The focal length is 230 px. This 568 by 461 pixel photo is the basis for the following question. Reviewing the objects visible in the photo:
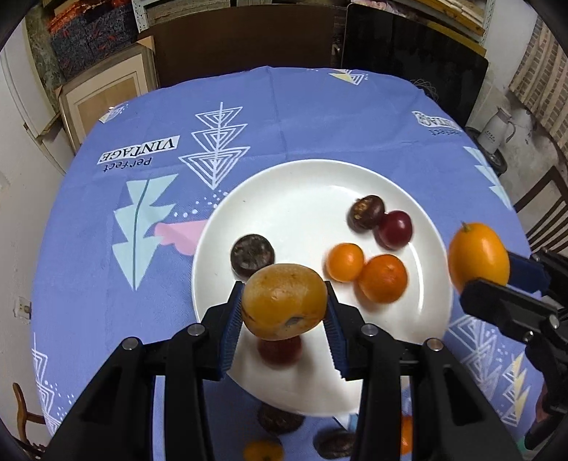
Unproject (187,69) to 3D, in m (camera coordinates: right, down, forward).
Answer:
(-0.434, -0.736, 0.759)

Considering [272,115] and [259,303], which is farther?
[272,115]

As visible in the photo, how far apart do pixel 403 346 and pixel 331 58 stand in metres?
1.168

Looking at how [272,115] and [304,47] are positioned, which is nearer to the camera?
[272,115]

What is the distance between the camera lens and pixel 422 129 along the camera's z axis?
0.343 metres

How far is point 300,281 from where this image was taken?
9.5 cm

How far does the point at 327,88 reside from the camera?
0.399 meters

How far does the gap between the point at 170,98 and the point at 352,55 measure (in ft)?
2.772

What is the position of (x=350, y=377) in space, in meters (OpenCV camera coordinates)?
(0.023, 0.051, 0.063)

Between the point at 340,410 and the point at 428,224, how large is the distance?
0.207 m

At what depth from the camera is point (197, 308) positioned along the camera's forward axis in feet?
0.544

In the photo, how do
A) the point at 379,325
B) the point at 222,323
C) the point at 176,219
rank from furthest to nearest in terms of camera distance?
the point at 176,219 → the point at 379,325 → the point at 222,323

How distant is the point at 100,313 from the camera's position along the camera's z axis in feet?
0.607

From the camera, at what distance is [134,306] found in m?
0.194

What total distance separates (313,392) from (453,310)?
0.187m

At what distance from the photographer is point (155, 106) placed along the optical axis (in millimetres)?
378

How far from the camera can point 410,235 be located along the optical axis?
20.5 cm

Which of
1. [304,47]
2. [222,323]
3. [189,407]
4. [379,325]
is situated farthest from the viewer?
[304,47]

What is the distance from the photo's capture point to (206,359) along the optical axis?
6.4 cm

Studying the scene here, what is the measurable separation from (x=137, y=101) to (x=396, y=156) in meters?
0.577

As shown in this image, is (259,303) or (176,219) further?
(176,219)

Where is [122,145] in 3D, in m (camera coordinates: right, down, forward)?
(-0.298, -0.158, 0.316)

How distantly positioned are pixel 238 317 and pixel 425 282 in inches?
8.05
